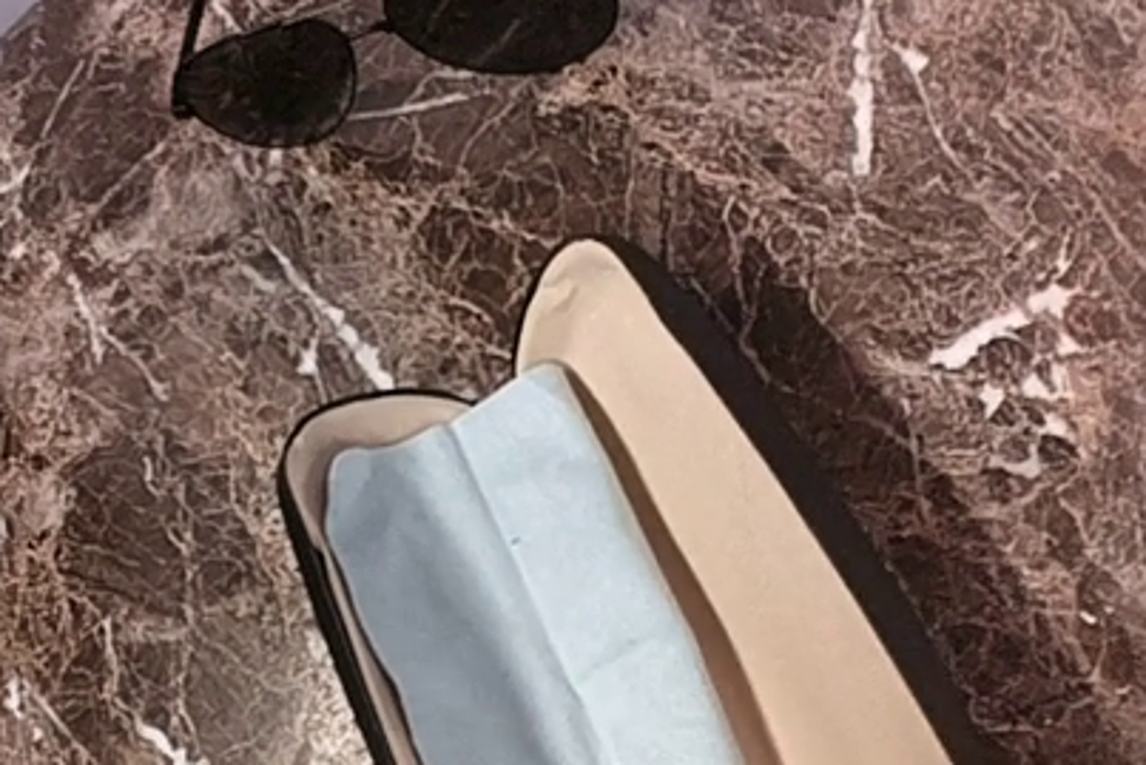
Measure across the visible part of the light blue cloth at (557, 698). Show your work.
Actual size ≈ 5.9 cm
Edges: (421, 760), (691, 639)
Apparent size = √((691 − 421)² + (760 − 639)²) = 296 px
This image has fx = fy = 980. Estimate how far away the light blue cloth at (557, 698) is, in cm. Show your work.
Distance from the camera = focal length × actual size / apparent size = 980 × 5.9 / 296 = 19.5 cm
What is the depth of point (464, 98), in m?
0.28
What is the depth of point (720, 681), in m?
0.19
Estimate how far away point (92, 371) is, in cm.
31.2
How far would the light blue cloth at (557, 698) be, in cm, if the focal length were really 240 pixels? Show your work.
Distance from the camera = focal length × actual size / apparent size = 240 × 5.9 / 296 = 4.8 cm
